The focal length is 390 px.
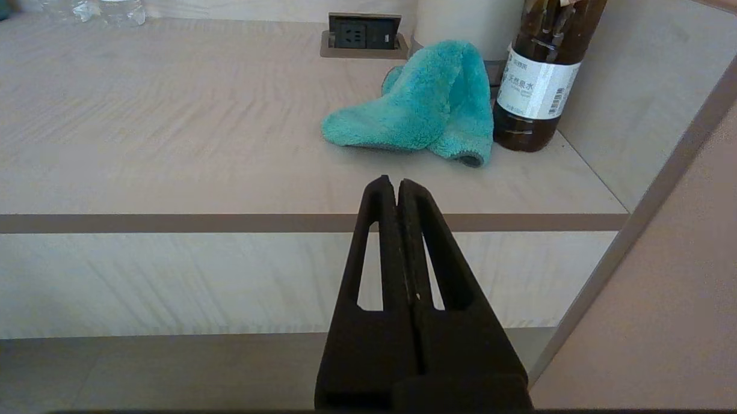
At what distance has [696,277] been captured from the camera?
0.287 m

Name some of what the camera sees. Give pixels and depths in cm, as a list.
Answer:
- cloth (421, 104): 35.1 cm

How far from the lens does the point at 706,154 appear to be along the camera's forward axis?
10.88 inches

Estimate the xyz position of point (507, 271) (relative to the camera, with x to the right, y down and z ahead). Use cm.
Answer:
(12.8, 6.0, 35.8)

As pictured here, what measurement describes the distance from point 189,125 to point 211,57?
0.654 ft

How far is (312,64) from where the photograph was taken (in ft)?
1.804

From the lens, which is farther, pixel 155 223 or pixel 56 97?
pixel 56 97

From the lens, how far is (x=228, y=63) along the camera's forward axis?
1.773 feet

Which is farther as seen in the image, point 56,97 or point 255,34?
point 255,34

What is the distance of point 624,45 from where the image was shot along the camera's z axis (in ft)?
1.074

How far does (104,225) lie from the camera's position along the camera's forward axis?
0.981 ft

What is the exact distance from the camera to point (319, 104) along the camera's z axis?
459 mm

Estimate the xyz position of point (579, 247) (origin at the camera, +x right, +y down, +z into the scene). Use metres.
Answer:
(0.188, 0.037, 0.345)

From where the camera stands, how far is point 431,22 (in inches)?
18.00

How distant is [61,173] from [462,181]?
35.2cm

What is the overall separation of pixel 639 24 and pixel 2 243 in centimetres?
53.3

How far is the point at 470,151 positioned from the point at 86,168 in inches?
13.50

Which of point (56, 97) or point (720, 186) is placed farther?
point (56, 97)
